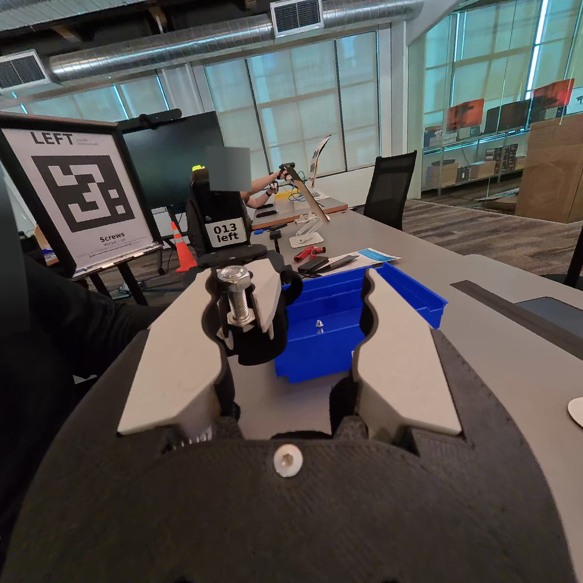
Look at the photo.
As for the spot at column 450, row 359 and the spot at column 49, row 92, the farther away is the spot at column 49, row 92.
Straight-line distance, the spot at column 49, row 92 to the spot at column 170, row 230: 2.5 m.
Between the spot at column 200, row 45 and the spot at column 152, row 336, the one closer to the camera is the spot at column 152, row 336.
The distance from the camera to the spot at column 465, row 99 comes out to 4.3 m.
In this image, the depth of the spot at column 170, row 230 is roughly 4.4 m.
